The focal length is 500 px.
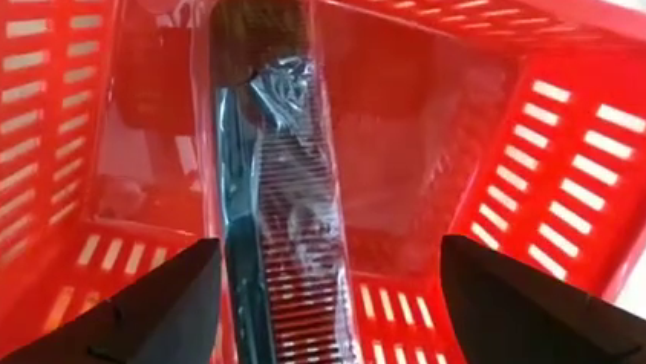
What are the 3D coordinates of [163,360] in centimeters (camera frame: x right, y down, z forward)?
(-2.2, 2.5, 6.8)

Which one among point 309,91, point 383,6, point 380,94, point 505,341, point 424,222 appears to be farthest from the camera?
point 424,222

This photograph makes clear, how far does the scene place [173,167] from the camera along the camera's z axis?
0.157m

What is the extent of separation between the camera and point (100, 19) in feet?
0.431

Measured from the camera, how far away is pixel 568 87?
0.141 m

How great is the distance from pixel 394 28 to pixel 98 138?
0.315ft

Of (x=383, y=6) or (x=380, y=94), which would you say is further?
(x=380, y=94)

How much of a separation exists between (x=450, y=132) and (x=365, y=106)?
3.1cm

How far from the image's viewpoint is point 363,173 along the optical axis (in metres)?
0.167

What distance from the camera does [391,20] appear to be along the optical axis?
0.478 ft

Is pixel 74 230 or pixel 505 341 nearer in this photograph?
pixel 505 341

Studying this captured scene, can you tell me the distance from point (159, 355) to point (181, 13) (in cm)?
10.2

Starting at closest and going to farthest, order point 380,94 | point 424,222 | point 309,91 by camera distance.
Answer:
point 309,91
point 380,94
point 424,222

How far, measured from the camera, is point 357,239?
17.8cm

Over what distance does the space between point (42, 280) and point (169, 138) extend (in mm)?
55

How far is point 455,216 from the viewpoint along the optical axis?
7.06 inches

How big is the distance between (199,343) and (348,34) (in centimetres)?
9.8

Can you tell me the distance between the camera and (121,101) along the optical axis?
14.6cm

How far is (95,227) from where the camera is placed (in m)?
0.159

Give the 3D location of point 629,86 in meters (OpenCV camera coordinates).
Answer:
(0.072, -0.023, 0.120)

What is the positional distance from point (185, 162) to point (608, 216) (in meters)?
0.119

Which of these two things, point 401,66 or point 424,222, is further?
point 424,222

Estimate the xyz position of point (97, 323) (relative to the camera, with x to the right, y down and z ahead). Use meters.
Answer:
(-0.030, 0.019, 0.065)
